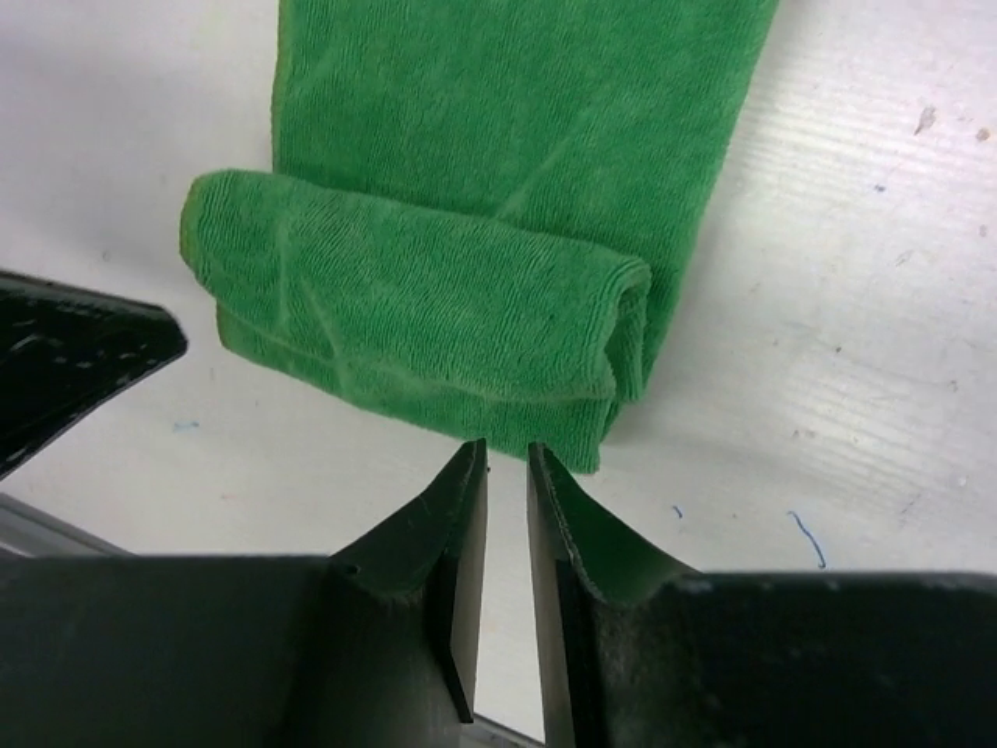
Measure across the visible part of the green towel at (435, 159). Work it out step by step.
Physical size ≈ 14.5 cm
Edge pixels: (273, 105), (691, 245)
Size in pixels = √((691 - 273)² + (245 - 105)²) = 441 px
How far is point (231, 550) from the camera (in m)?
0.287
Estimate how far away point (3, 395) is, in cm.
14.7
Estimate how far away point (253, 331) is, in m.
0.213
